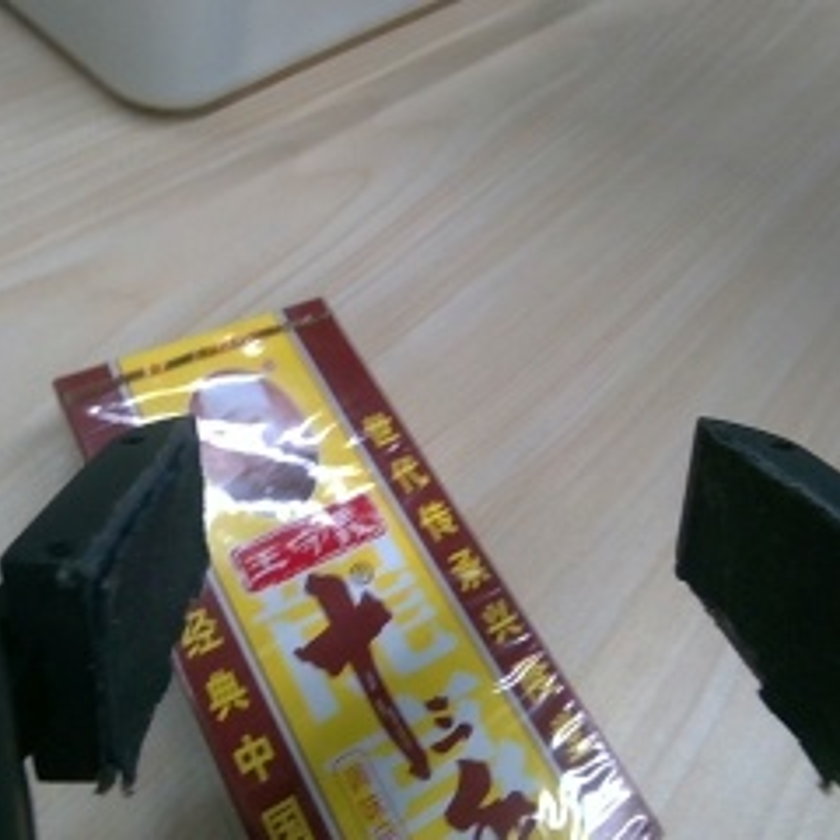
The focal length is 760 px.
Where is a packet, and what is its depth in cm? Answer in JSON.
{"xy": [397, 722], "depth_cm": 12.4}
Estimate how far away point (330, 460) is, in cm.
14.7
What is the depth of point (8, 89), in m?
0.218
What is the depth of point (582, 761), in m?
0.126
